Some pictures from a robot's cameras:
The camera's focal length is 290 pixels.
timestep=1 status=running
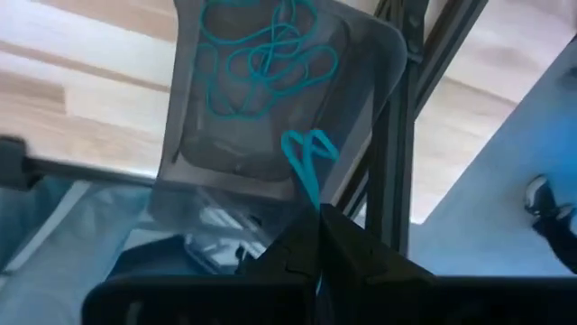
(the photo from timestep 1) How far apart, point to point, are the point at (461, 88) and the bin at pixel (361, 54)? The distance is about 4.6 inches.
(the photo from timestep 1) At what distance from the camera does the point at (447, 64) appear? It's 9.9 inches away.
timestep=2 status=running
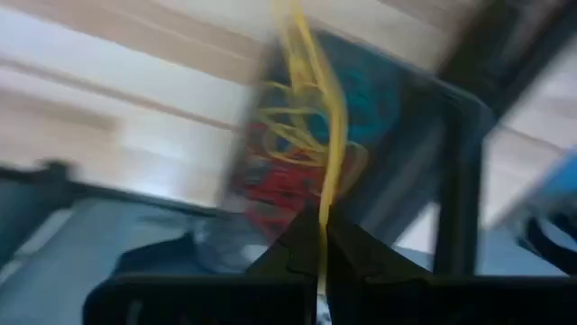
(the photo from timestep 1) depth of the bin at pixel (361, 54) It's roughly 10.0 inches from the lens.
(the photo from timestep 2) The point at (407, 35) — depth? Maybe 8.6 inches.
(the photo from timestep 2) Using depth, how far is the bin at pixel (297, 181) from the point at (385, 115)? Roughly 4.0 inches in a straight line.
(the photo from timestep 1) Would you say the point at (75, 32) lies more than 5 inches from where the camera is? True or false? True
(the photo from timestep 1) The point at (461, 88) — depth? Looks like 11.5 inches.
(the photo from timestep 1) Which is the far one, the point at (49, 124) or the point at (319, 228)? The point at (49, 124) is further.
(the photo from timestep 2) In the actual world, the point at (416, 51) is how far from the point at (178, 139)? Roughly 8.3 inches in a straight line.
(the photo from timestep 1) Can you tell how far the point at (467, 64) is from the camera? Its depth is about 10.9 inches.
